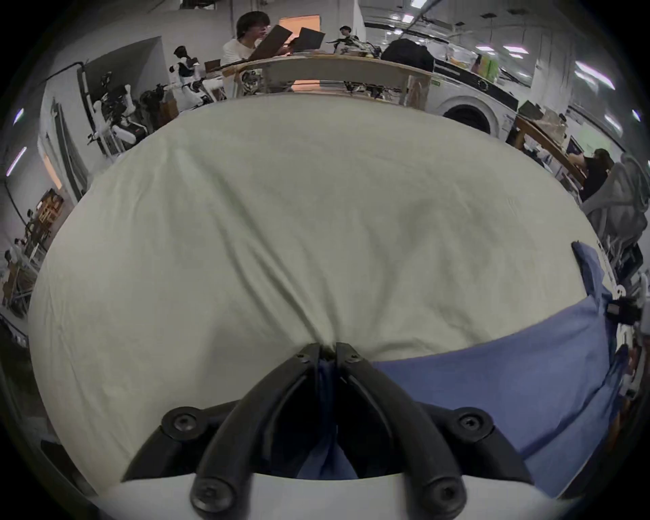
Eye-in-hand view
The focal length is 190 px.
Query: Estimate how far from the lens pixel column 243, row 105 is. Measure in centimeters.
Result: approx. 43.7 cm
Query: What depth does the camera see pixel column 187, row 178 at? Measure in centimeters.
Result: approx. 18.1 cm
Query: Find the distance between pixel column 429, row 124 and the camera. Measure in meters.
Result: approx. 0.379 m
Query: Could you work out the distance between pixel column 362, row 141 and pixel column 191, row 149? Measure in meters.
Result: approx. 0.276 m
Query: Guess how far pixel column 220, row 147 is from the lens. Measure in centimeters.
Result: approx. 22.5 cm
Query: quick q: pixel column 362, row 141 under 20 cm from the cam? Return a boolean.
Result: false
